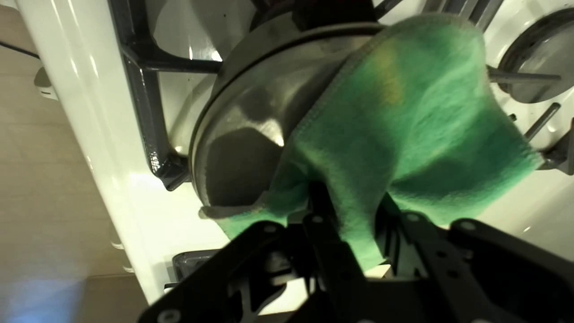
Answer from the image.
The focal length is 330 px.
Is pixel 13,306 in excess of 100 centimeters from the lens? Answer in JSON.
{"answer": true}
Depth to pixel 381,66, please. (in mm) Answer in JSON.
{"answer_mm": 124}
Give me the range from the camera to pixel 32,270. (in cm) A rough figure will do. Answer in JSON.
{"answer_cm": 198}
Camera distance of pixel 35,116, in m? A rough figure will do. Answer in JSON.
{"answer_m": 1.23}
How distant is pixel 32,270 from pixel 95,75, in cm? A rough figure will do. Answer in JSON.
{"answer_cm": 236}
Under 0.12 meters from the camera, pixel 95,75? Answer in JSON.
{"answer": false}
